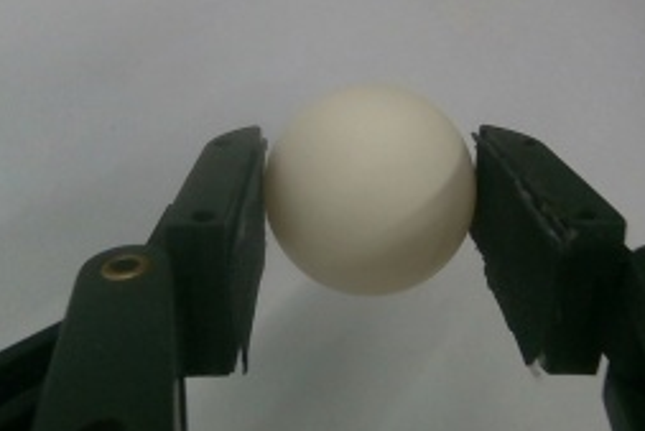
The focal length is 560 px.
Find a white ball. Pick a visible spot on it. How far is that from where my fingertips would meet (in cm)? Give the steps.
Where the fingertips would meet: at (363, 174), depth ≈ 11.4 cm
White ball: at (370, 169), depth ≈ 7.7 cm
Ahead = object depth - fingertip depth = 7.7 - 11.4 = -3.7 cm
Right of the fingertips ≈ -0.2 cm
Down from the fingertips ≈ -0.3 cm
Total distance = √(ahead² + right² + down²) = √((-3.7)² + (-0.2)² + (-0.3)²) = 3.7 cm
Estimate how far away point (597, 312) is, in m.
0.07
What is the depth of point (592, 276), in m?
0.07
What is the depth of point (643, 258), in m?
0.07
